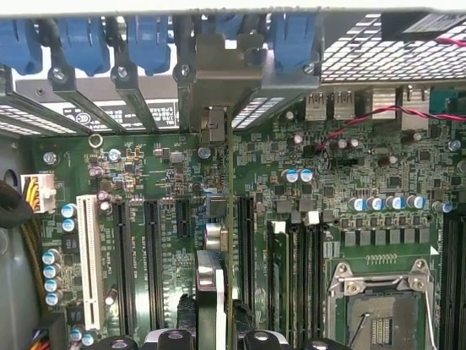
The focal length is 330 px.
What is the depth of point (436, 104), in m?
0.21
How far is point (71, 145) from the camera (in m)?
0.21
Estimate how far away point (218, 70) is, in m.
0.11
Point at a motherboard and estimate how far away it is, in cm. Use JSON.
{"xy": [138, 169], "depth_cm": 21.7}
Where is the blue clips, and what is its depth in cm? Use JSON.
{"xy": [87, 43], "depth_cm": 9.2}
